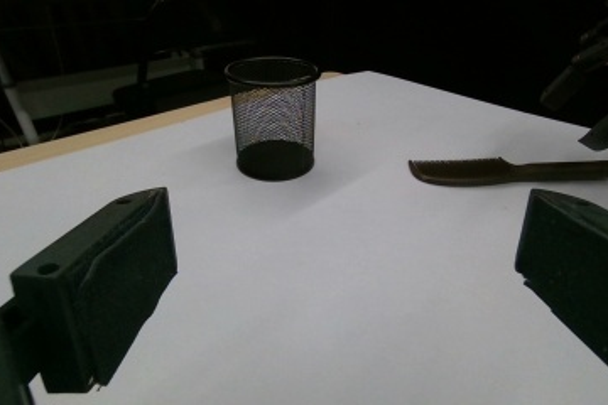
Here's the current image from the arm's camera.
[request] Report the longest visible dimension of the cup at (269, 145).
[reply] 0.126 m
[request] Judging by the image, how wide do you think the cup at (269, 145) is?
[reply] 0.076 m
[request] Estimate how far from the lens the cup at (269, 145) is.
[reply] 0.346 m
